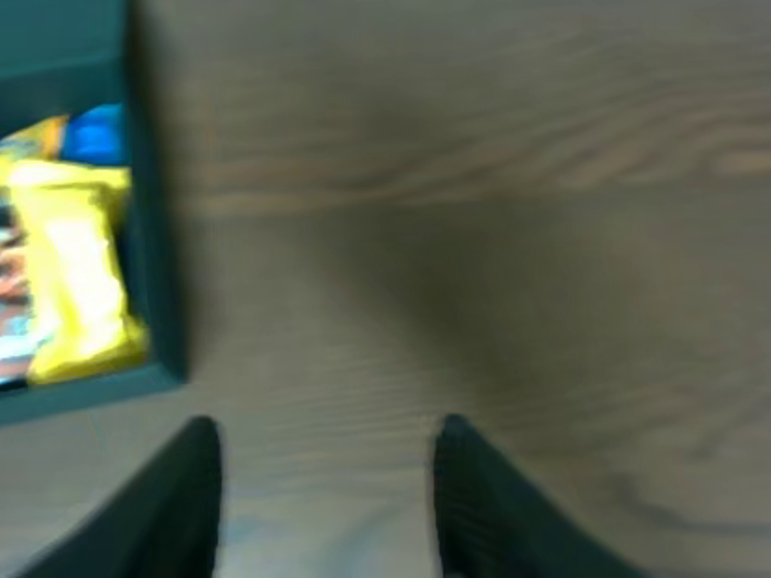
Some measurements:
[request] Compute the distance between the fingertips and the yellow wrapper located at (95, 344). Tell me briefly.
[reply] Estimated at 9.0 inches.
